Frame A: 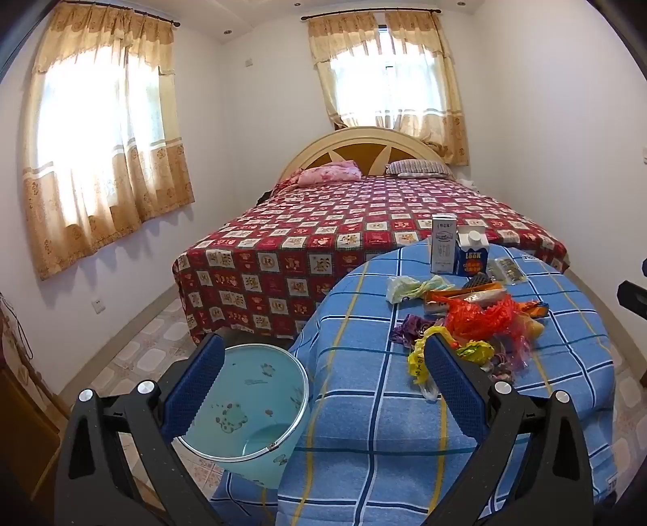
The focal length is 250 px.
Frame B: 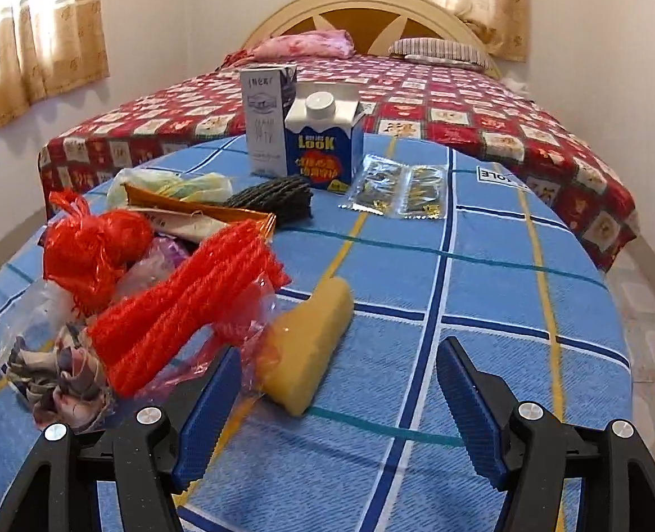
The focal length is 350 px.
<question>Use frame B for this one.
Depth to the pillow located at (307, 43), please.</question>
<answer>6.0 feet.</answer>
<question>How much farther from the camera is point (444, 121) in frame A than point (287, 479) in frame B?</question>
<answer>6.6 feet.</answer>
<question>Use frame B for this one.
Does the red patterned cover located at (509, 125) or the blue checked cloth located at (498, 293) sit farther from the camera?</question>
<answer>The red patterned cover.</answer>
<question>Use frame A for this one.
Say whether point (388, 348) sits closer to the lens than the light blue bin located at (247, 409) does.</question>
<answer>Yes.</answer>
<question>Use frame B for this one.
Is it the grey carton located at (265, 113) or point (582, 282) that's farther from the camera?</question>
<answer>The grey carton located at (265, 113).</answer>
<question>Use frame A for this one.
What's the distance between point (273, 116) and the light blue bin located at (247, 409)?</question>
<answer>9.6 feet.</answer>
